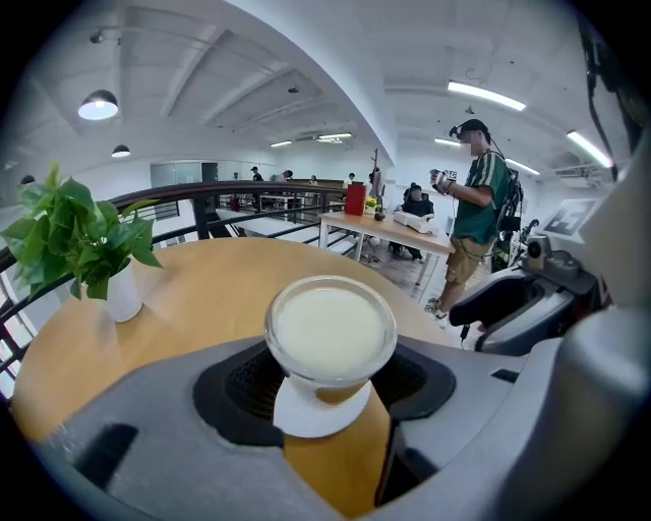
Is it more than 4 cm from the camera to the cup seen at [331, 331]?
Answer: Yes
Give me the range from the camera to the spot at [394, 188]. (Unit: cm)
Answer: 509.7 cm
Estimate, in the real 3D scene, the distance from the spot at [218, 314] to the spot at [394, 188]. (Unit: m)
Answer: 6.179 m
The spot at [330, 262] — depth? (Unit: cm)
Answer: 48.2 cm
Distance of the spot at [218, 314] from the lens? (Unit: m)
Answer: 0.238 m
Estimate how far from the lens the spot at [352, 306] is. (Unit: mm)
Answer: 88 mm
